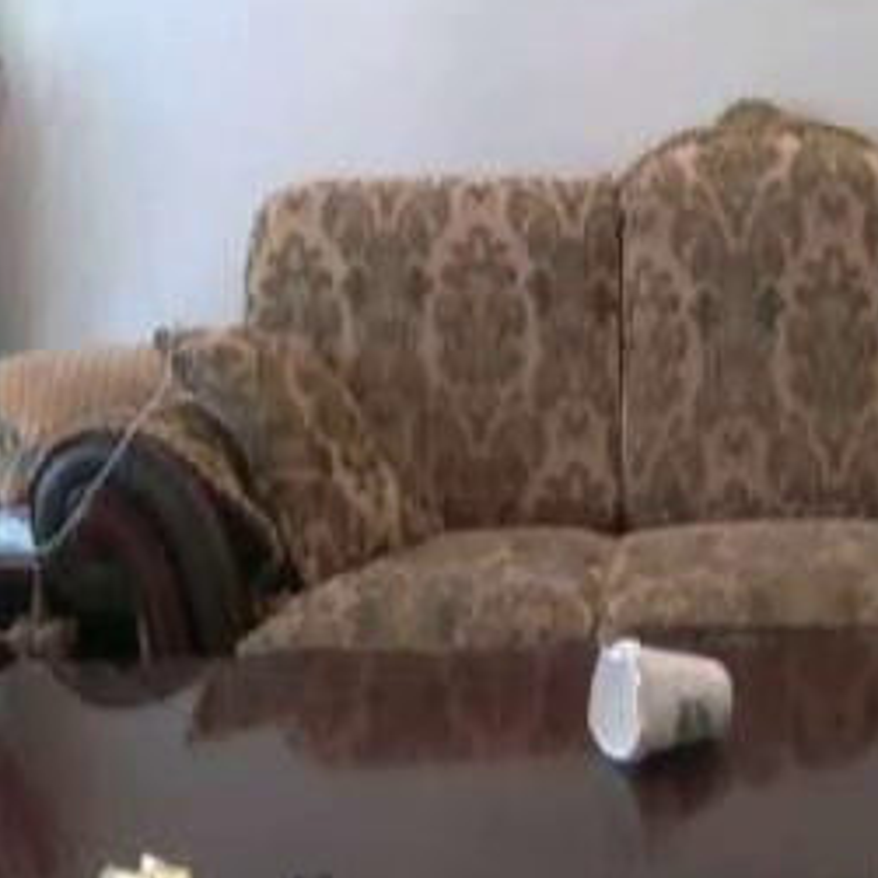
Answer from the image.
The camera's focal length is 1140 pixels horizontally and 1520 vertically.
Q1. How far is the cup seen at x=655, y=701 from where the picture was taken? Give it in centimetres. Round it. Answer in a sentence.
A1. The cup seen at x=655, y=701 has a depth from the camera of 85 cm.

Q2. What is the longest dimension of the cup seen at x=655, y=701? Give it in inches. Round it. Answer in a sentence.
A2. Measured end to end, the cup seen at x=655, y=701 is approximately 4 in.

